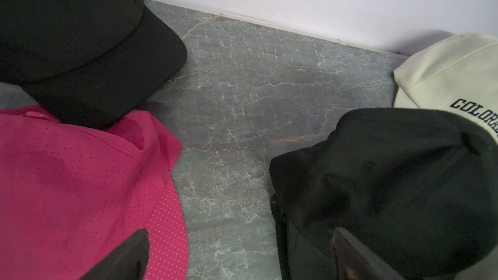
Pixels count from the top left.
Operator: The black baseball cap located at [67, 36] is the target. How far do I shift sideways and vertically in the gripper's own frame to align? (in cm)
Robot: left 18.3, up 8.6
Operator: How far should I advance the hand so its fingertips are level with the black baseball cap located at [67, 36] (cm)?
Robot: 16.3
